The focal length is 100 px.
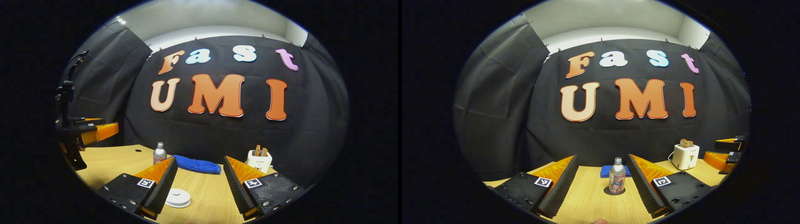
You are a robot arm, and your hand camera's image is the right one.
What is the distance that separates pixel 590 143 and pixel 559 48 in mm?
1258

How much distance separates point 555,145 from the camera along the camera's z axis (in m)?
0.630

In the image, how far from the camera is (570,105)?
0.672 metres

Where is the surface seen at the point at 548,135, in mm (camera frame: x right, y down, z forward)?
(-385, 199, 642)

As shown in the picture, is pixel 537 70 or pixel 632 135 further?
pixel 537 70

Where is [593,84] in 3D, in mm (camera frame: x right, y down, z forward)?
(-55, -214, 677)

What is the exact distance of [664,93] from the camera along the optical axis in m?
0.613

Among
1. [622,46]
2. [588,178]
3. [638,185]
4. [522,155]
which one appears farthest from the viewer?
[622,46]

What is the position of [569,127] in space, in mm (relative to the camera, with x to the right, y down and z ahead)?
(-210, 114, 640)

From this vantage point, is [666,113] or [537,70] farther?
[537,70]

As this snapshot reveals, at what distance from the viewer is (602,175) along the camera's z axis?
1.444 feet

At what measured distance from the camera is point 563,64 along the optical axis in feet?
2.642

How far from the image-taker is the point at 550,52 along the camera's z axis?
0.942m

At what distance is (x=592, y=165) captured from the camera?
0.600 meters

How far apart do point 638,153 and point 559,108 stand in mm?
660

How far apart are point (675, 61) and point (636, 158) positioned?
3.438ft

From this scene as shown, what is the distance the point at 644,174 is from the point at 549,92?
839 mm

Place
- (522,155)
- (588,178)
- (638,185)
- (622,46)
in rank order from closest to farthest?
1. (638,185)
2. (588,178)
3. (522,155)
4. (622,46)

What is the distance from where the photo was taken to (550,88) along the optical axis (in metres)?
0.738

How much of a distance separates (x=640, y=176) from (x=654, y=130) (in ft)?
1.993

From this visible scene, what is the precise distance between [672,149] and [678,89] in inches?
20.53

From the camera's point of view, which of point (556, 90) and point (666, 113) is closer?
point (666, 113)

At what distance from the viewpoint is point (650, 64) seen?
66.5cm
